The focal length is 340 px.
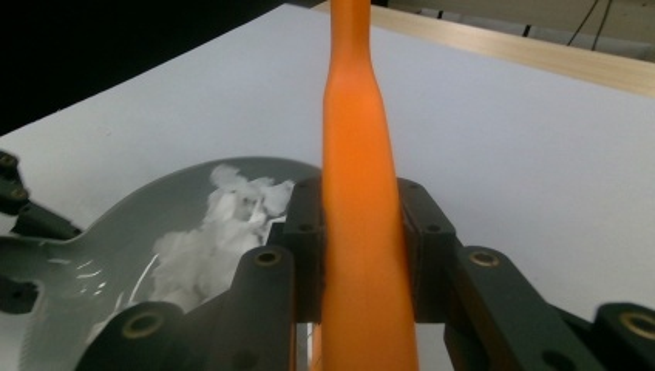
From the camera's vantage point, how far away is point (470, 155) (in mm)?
245

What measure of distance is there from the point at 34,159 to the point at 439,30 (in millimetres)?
467

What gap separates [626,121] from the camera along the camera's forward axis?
24.9 centimetres

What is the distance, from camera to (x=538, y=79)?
0.298m

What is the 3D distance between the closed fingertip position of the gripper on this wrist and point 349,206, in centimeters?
2.0

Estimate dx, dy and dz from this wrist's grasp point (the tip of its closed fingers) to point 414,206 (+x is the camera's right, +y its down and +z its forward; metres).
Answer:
(0.014, -0.001, -0.023)

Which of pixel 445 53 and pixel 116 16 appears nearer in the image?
pixel 445 53

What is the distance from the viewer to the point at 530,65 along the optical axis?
351 millimetres

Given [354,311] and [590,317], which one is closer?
[354,311]

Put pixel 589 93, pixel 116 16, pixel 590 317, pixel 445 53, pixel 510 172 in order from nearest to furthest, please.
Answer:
pixel 590 317
pixel 510 172
pixel 589 93
pixel 445 53
pixel 116 16

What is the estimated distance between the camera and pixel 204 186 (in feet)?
0.715

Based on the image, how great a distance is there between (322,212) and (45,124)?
0.399m

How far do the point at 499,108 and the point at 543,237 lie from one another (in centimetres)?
12.6

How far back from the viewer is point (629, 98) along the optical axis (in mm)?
266

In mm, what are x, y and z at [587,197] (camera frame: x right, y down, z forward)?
(163, 8, 208)

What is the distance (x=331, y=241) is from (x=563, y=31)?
145.5cm

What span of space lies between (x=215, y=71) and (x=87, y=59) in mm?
298

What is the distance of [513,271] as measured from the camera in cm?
6.5

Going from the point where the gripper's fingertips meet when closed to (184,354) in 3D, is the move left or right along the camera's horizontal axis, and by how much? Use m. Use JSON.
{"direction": "left", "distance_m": 0.033}

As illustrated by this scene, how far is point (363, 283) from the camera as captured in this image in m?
0.079

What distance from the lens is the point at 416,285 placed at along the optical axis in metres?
0.079

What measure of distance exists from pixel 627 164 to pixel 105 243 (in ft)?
1.096

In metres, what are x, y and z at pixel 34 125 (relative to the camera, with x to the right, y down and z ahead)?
(-0.309, -0.062, 0.352)

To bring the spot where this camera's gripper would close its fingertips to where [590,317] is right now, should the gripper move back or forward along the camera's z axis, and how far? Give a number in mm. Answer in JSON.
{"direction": "forward", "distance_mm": 49}

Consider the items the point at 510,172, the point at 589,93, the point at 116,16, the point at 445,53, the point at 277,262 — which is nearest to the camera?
the point at 277,262

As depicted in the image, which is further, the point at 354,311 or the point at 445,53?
the point at 445,53

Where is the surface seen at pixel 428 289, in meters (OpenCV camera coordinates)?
(0.024, 0.025, 0.078)
